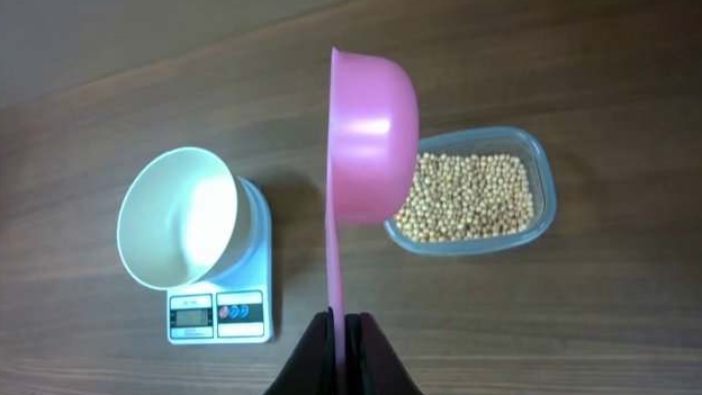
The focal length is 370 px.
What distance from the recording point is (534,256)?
1.265 ft

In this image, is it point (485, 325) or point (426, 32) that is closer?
point (485, 325)

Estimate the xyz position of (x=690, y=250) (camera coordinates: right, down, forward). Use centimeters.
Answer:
(32.2, 5.0, 34.8)

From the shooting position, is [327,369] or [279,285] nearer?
[327,369]

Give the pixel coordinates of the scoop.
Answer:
[371,129]

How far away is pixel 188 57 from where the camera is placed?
62.9 cm

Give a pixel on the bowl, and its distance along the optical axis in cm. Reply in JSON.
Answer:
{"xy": [178, 218], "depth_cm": 48.2}

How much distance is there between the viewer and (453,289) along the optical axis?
1.313ft

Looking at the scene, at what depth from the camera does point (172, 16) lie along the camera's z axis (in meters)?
0.561

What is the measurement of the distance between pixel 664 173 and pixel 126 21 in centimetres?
74.3

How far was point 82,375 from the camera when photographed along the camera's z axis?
0.516 m

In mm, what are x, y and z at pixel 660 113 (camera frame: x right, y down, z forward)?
(328, -89, 387)

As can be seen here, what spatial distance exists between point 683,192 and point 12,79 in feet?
3.419

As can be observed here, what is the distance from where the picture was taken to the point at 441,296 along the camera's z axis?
402 mm

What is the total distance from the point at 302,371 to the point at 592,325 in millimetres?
391

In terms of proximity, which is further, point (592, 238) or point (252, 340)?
point (252, 340)

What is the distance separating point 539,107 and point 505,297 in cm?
22.2

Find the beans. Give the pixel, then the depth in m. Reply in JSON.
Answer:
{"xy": [467, 198], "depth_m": 0.377}

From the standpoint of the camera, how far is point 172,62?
2.093ft

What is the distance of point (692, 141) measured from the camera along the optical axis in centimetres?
37.2
